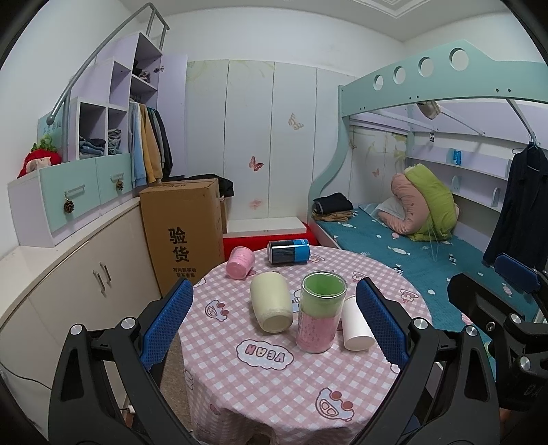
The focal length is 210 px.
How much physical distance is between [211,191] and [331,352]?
1.018 meters

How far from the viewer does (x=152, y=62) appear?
119.9cm

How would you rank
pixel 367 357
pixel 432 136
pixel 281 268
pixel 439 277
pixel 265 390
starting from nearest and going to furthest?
1. pixel 265 390
2. pixel 367 357
3. pixel 281 268
4. pixel 439 277
5. pixel 432 136

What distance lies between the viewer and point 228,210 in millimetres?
1866

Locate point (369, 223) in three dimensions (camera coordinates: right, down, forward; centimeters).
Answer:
(83.1, 2.7, 171.1)

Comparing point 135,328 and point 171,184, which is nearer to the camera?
point 135,328

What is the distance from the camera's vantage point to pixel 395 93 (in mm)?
944

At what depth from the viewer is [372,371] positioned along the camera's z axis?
0.819ft

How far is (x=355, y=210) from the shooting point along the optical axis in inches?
80.67

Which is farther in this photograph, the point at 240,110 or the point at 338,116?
the point at 338,116

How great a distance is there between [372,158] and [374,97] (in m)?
0.835

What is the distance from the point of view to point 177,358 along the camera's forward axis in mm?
877

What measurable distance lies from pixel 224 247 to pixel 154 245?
551 millimetres

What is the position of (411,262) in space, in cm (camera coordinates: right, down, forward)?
(83.9, 25.9, 106.7)

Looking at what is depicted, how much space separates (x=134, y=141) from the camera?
1.025m

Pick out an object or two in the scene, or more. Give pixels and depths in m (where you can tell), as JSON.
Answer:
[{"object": "cardboard box", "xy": [185, 232], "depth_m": 1.125}, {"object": "low cabinet", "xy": [69, 274]}, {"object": "pink cup", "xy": [240, 262], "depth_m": 0.508}, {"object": "pink checked cloth", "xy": [274, 387], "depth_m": 0.240}, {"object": "bunk bed", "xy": [428, 246]}, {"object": "cream cup", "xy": [271, 303], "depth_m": 0.344}]

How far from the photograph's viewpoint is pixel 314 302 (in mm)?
273

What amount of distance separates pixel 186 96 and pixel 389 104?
1586 millimetres
